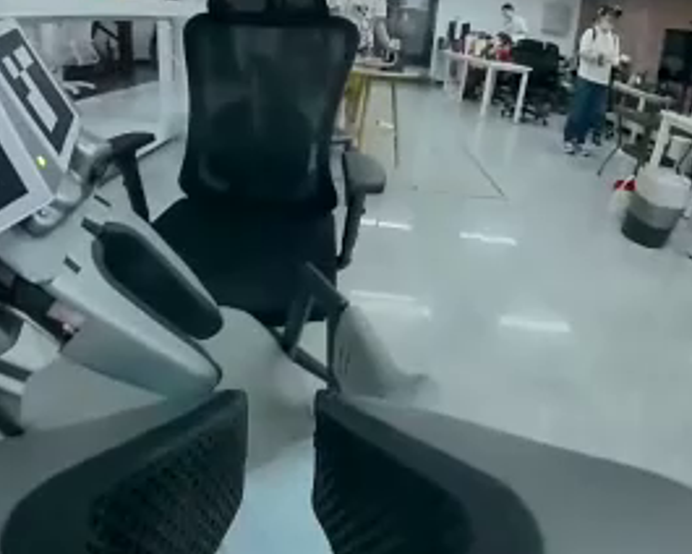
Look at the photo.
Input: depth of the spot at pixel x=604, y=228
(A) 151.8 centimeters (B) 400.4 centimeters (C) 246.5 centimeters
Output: (C)
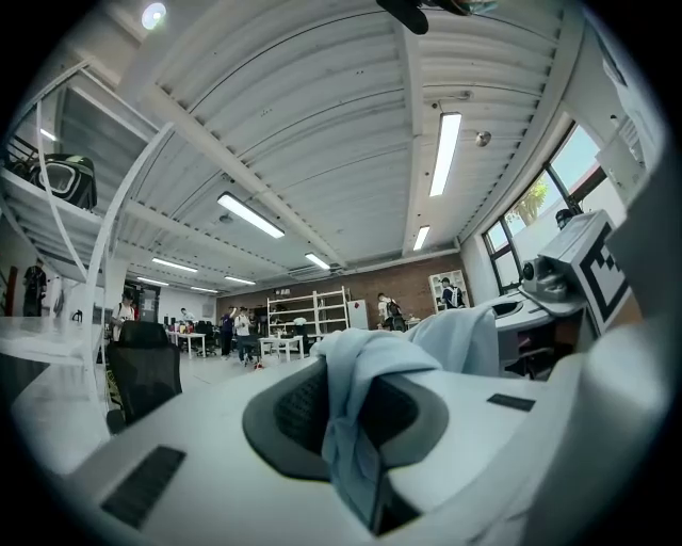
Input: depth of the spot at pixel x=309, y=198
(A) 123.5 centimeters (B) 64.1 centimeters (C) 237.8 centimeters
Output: (C)
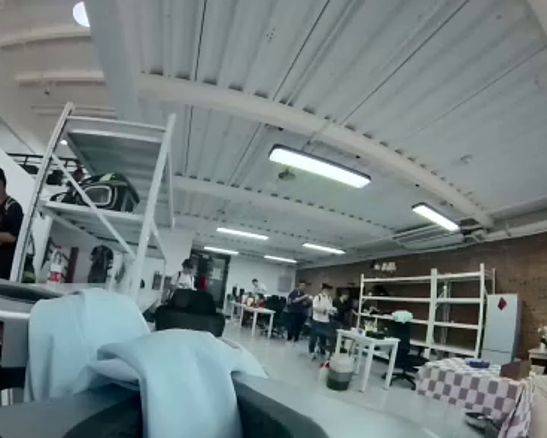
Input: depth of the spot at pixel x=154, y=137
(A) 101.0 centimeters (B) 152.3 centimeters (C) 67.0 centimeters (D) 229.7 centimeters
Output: (A)
